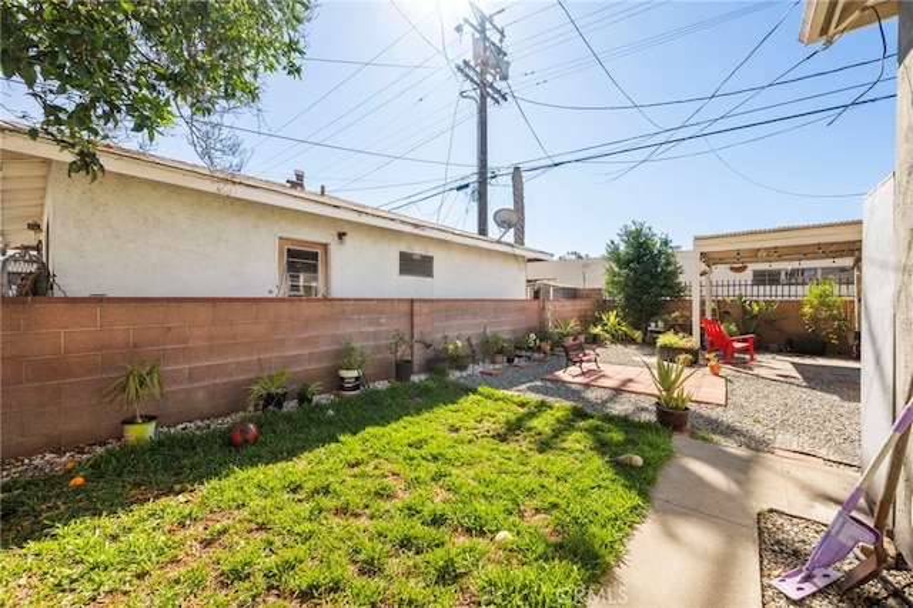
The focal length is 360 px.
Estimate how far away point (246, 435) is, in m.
3.805
